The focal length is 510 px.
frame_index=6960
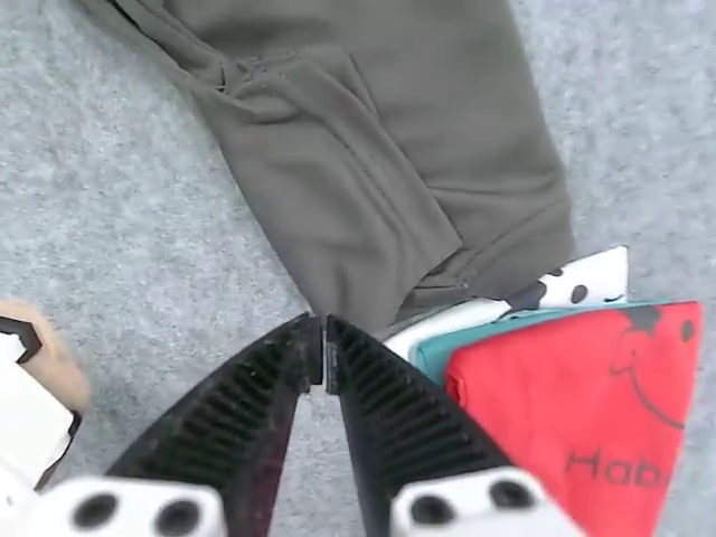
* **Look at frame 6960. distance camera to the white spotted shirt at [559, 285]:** 25.2cm.
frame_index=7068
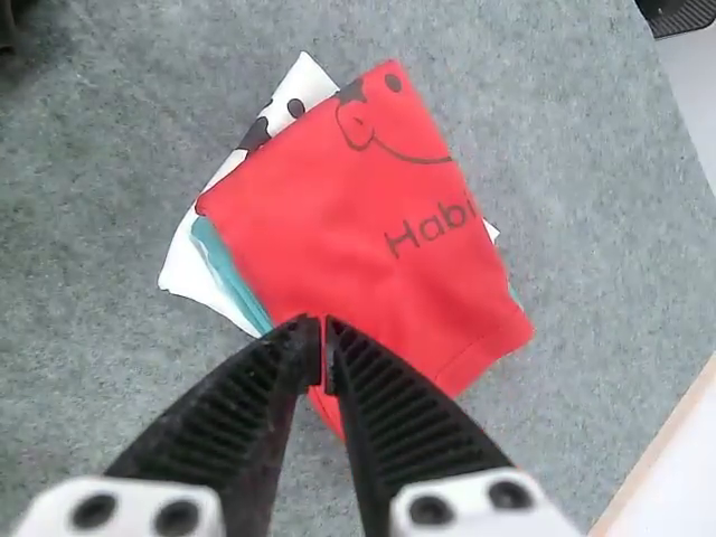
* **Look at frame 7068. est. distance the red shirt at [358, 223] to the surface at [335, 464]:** 16.9cm.
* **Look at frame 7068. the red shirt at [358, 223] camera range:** 27.1cm.
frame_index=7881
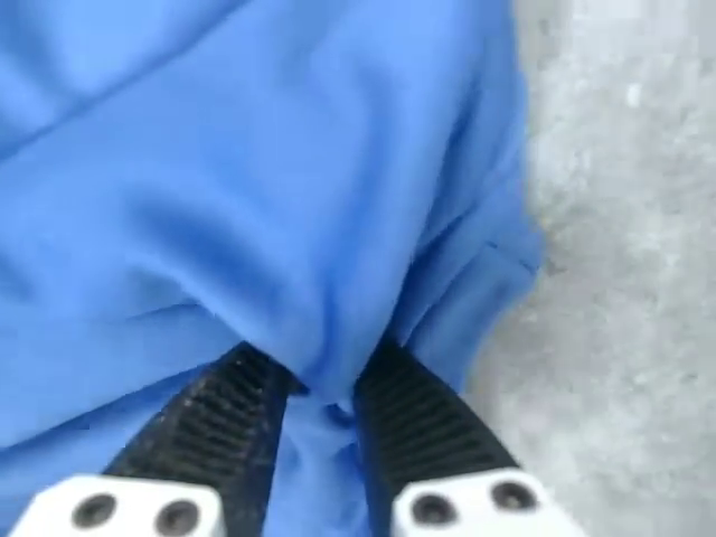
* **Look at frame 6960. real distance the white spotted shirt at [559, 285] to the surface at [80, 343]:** 23.6cm.
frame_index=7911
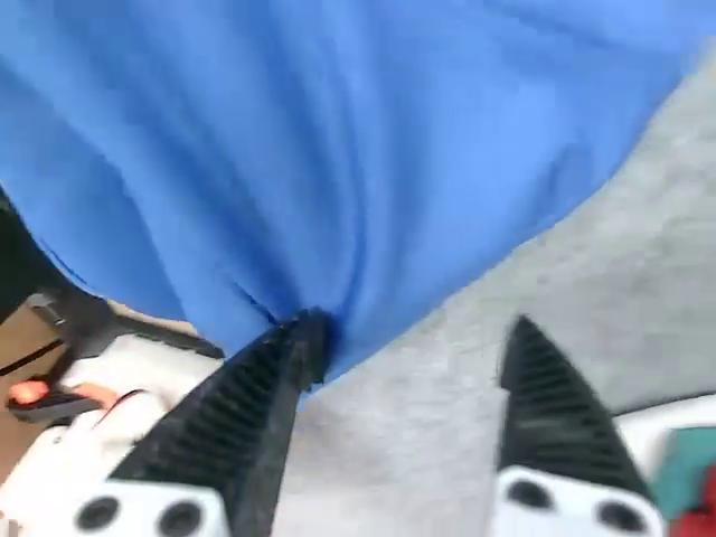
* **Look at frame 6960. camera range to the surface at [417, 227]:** 24.7cm.
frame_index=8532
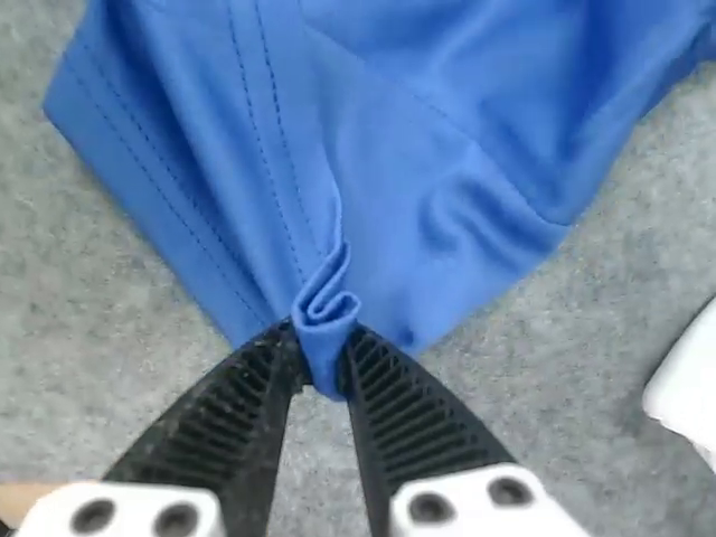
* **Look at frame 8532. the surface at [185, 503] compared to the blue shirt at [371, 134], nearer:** The surface at [185, 503].
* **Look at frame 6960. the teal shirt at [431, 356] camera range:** 23.8cm.
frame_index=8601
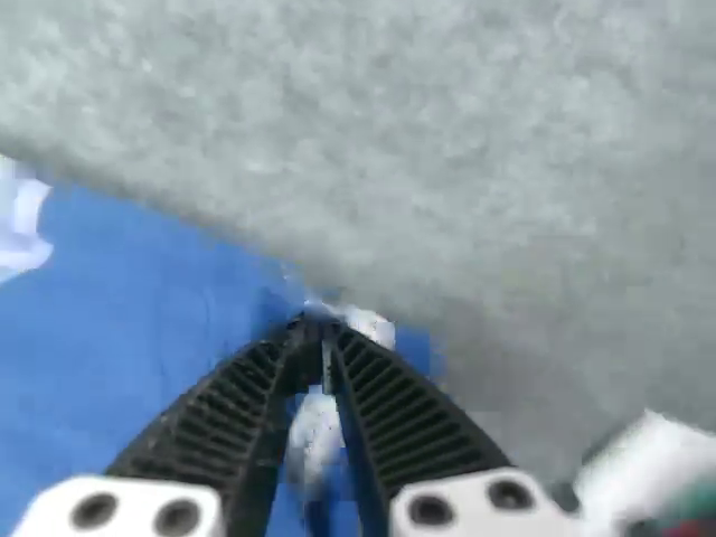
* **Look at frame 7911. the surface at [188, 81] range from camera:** 14.6cm.
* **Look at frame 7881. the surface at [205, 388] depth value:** 10.0cm.
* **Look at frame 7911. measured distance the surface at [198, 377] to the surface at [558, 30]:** 19.5cm.
